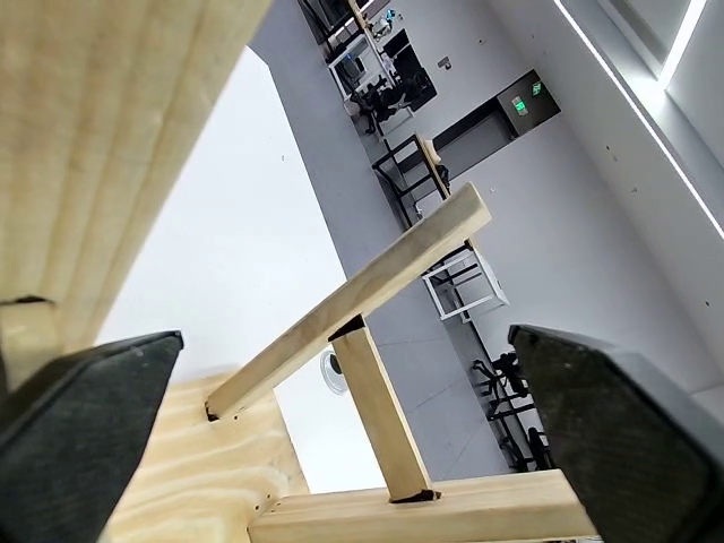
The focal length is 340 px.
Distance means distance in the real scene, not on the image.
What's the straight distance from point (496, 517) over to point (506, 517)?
4 mm.
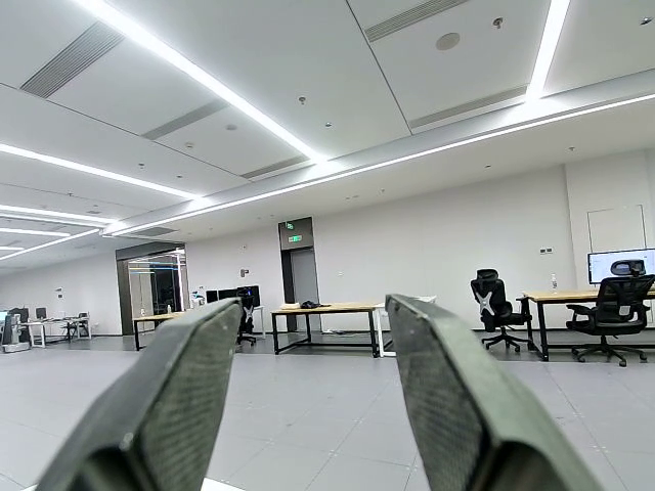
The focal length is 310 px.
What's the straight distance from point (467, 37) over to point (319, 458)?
2760 mm.
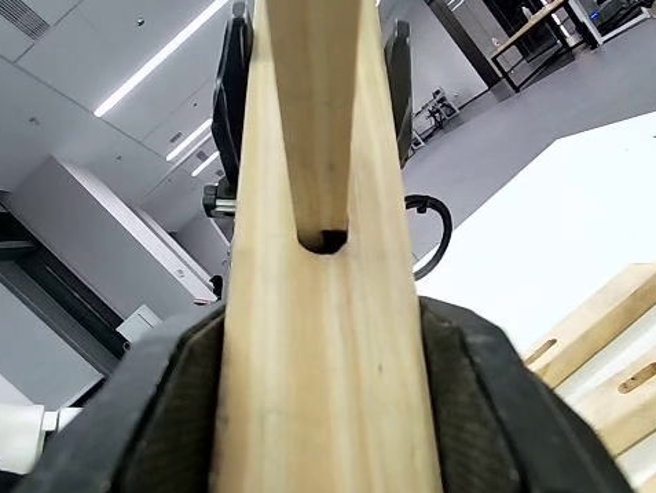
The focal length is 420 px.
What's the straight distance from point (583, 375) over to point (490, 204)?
525 mm.
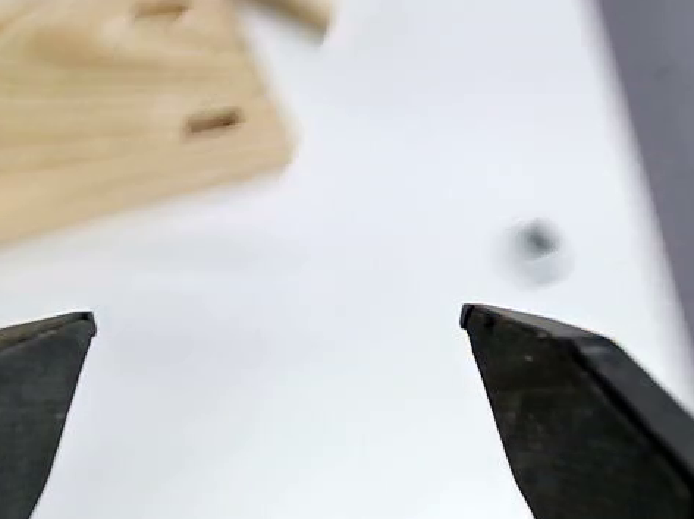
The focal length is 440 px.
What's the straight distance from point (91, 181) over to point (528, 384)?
220 mm.
